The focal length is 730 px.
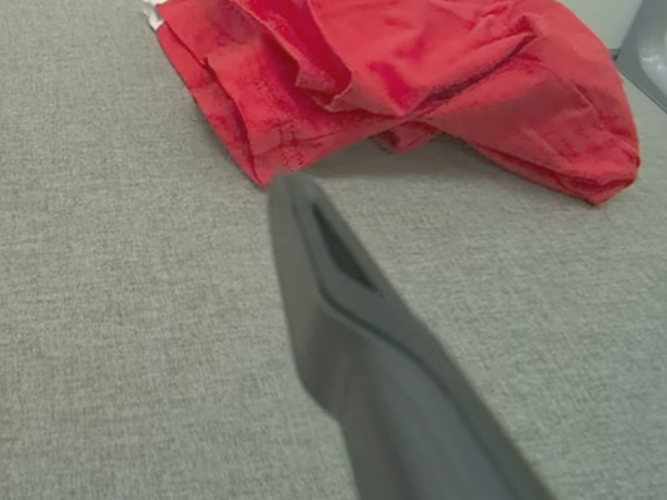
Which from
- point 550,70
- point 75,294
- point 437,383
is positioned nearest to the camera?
point 437,383

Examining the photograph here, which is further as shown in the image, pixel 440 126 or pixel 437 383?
pixel 440 126

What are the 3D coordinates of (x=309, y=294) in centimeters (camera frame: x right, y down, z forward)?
(-0.3, 0.5, 9.5)

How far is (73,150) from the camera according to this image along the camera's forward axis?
27.2 cm

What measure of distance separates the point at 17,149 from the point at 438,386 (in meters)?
0.23

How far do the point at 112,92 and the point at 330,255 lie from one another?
0.23 m

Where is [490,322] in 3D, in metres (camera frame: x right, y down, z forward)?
(0.048, 0.022, 0.270)

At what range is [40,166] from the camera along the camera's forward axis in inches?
10.30

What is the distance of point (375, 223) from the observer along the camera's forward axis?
11.25 inches

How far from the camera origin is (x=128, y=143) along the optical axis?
0.925 feet

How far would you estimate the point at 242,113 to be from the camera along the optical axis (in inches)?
10.59

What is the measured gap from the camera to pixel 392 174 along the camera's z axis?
0.31m

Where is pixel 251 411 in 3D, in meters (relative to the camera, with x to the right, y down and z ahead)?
(-0.024, 0.047, 0.223)

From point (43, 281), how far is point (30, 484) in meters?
0.07

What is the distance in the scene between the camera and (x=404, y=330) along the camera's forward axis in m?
0.09

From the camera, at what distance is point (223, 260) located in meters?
0.26

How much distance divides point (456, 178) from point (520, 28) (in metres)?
0.06

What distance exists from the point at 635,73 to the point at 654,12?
79 millimetres

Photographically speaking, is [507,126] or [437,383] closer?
[437,383]

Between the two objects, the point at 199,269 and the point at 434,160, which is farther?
the point at 434,160

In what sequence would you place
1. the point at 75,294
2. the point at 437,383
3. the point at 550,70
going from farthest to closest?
the point at 550,70 > the point at 75,294 > the point at 437,383

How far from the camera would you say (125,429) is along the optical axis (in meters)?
0.21
